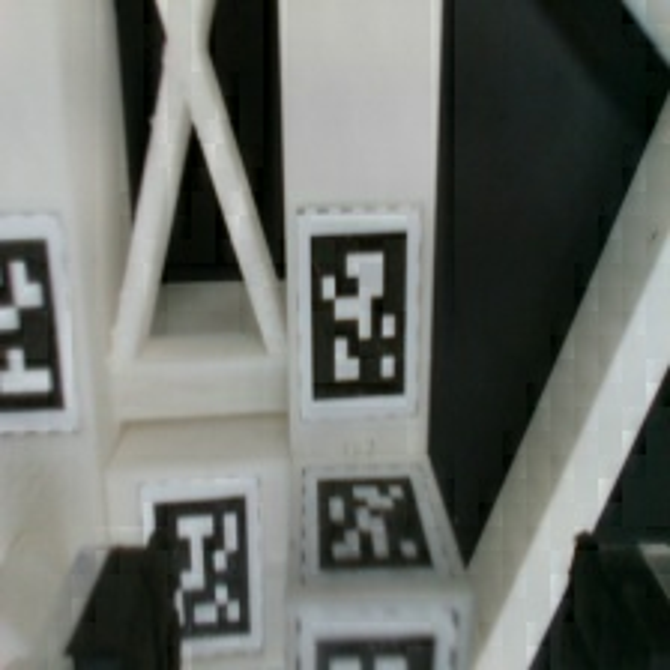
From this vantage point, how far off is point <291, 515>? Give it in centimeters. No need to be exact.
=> 9cm
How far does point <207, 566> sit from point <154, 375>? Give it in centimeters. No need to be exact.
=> 3cm
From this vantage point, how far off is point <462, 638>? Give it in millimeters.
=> 78mm
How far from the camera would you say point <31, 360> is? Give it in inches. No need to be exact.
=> 4in
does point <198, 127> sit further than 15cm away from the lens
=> no
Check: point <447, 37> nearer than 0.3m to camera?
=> yes
